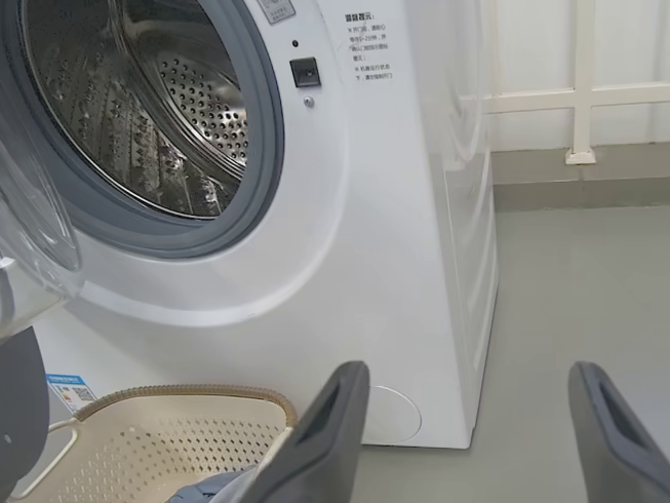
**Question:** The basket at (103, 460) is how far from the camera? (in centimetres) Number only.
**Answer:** 65.0

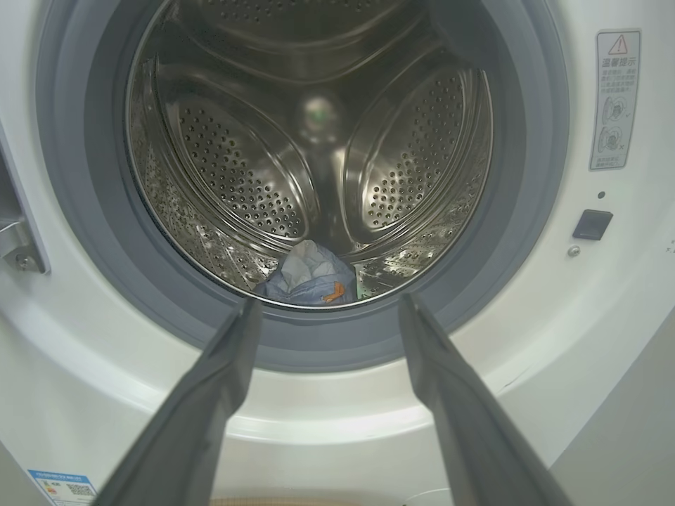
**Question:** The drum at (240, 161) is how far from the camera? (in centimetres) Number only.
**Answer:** 52.4

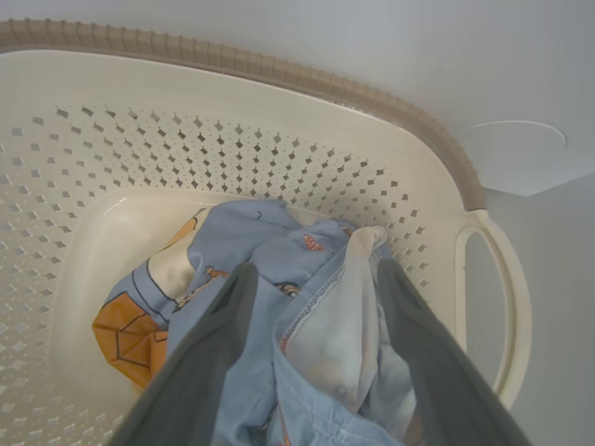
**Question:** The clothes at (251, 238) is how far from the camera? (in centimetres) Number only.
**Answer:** 22.5

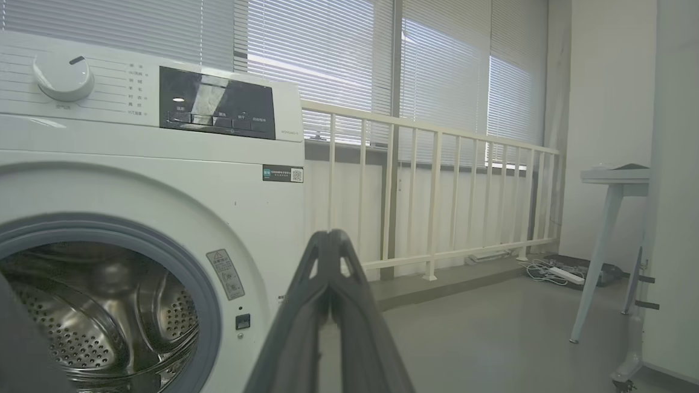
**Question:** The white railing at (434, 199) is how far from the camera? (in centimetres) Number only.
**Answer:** 164.9

